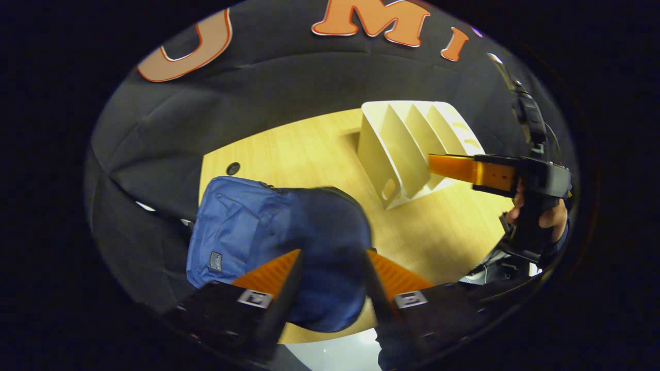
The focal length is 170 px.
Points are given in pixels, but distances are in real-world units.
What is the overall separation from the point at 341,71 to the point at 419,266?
66.8 centimetres

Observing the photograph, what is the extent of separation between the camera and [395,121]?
38.4 cm

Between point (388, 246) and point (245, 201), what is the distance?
358 millimetres

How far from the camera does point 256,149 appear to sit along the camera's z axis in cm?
53.5

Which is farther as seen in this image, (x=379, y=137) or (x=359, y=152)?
(x=359, y=152)

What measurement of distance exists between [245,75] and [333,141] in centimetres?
37.8

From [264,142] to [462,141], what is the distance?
681 millimetres

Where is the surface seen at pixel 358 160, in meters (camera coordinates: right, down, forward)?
(0.090, -0.102, 0.507)

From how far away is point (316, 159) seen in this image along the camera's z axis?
1.672ft

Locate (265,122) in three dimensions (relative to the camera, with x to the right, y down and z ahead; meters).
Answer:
(-0.232, -0.273, 0.521)

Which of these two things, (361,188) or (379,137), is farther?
(361,188)

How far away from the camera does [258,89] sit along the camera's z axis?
0.361 meters

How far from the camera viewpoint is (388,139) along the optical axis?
45.2 centimetres

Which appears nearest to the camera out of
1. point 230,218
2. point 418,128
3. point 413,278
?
point 413,278

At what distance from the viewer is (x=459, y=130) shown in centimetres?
36.6

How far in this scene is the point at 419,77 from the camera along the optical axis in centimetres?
45.1

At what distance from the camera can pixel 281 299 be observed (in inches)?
2.67
